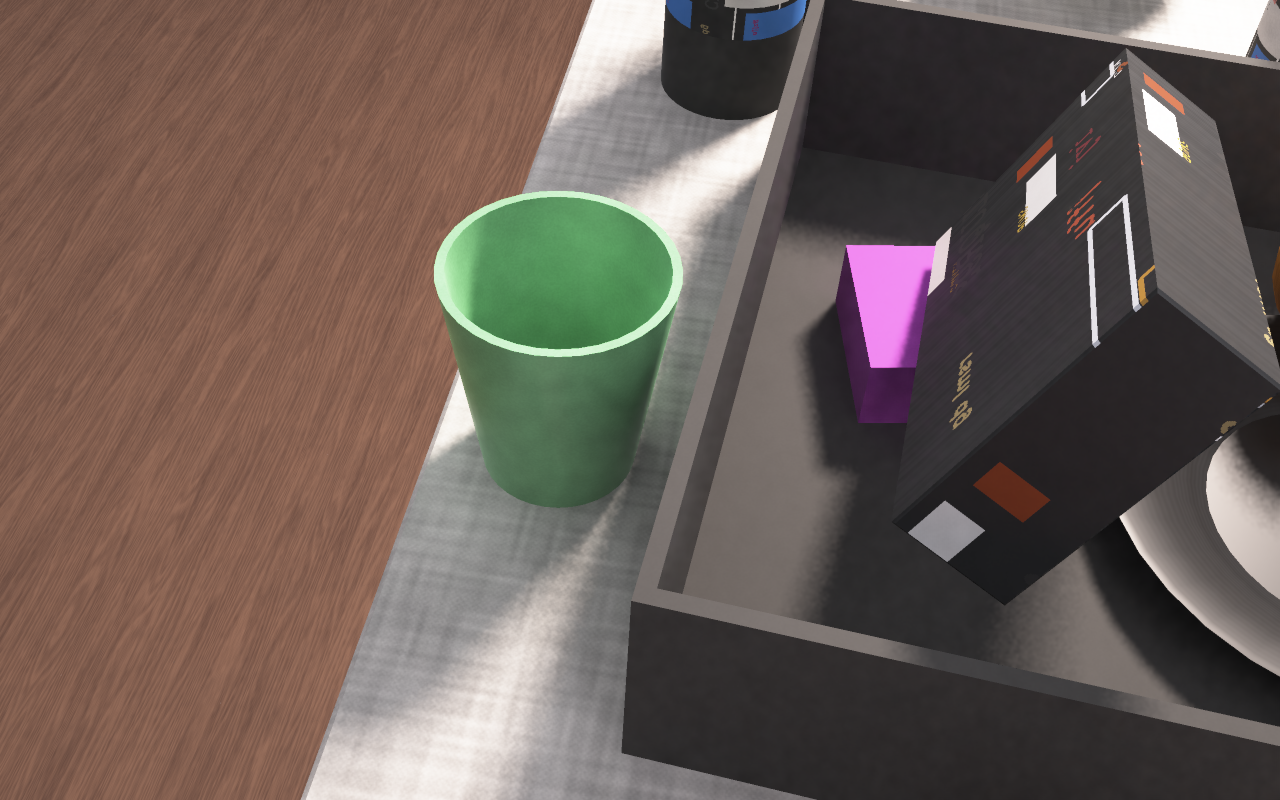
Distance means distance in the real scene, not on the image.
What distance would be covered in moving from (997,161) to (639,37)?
18.0cm

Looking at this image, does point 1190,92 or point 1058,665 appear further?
point 1190,92

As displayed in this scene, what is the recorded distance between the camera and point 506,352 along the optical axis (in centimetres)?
39.5

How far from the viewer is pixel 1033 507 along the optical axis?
1.145 ft

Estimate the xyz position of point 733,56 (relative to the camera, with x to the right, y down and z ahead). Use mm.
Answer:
(39, -144, 587)

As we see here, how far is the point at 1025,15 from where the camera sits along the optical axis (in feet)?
2.231

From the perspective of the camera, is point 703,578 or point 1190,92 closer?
point 703,578

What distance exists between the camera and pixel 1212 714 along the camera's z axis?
329mm

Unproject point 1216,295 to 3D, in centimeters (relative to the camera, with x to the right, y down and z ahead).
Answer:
(13.7, -2.5, 33.3)

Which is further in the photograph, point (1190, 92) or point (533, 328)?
point (1190, 92)

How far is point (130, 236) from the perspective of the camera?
1.881 meters

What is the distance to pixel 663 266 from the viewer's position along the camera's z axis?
43.0cm

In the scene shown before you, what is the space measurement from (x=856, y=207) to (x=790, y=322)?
0.076 m

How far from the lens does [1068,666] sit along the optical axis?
0.422 metres

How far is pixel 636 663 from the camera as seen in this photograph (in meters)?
0.364

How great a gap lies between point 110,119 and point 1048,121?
1.795 m

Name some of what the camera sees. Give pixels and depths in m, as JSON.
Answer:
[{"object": "box", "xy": [1081, 335], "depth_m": 0.332}]

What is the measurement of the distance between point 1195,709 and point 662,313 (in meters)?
0.176
